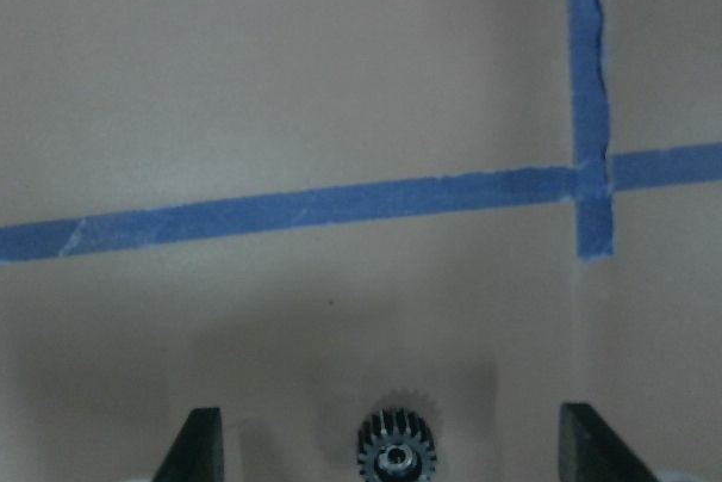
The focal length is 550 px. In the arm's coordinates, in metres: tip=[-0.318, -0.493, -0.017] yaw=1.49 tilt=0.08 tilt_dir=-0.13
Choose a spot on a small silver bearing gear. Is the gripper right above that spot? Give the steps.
Small silver bearing gear: at (394, 443)
Going straight down, the gripper lands at: (386, 416)
Error right in the image ≈ 0.002 m
Error up in the image ≈ 0.000 m
Image right, in the arm's axes = (cos(yaw), sin(yaw)) = (cos(1.49), sin(1.49)) = (0.081, 0.997)
Image up, in the arm's axes = (-sin(yaw), cos(yaw)) = (-0.997, 0.081)
Move = error right × image right + error up × image up = 0.002 × (0.081, 0.997) + 0.000 × (-0.997, 0.081) = (0.000, 0.002) m
New position = tip + move = (-0.318, -0.493) + (0.000, 0.002) = (-0.318, -0.491) m
Length of the move = √(0.000² + 0.002²) = 0.002 m
Lined up (within 0.02 m)? 0.002 < 0.02, so yes
